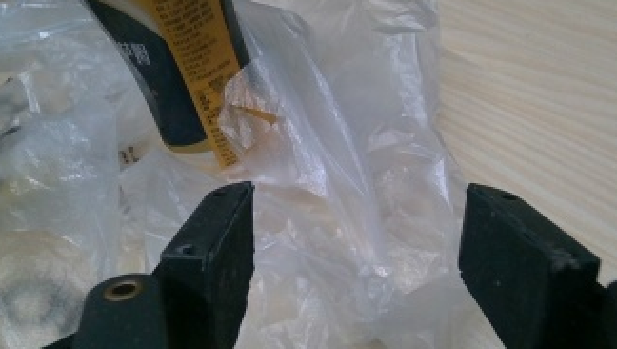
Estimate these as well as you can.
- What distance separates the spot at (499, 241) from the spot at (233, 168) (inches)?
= 5.7
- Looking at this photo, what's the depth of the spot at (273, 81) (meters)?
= 0.187
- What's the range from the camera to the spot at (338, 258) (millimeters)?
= 162
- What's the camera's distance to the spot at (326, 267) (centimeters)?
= 16.2
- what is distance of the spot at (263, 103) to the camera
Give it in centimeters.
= 18.8
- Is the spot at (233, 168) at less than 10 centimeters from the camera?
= no
